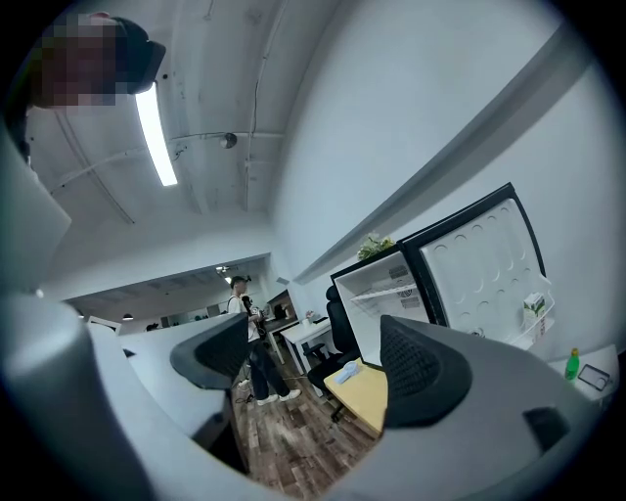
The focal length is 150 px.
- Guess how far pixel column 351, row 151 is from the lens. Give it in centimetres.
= 87.2
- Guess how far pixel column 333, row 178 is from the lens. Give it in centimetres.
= 108.9
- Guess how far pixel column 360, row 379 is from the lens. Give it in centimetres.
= 50.4
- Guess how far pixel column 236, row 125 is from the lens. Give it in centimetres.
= 126.2
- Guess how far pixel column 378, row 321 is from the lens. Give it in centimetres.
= 65.4
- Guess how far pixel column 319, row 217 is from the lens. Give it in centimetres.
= 136.2
